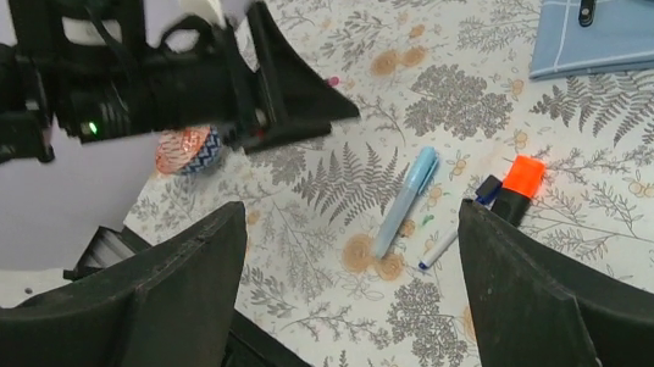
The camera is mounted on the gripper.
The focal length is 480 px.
- Scanning the image from right to left, would you reach the bright orange cap at (525, 176) after or before the gripper?
A) before
B) after
- A
- Which answer, right or left, is the true side of the gripper where the bright orange cap at (525, 176) sits in the camera view?
A) left
B) right
- B
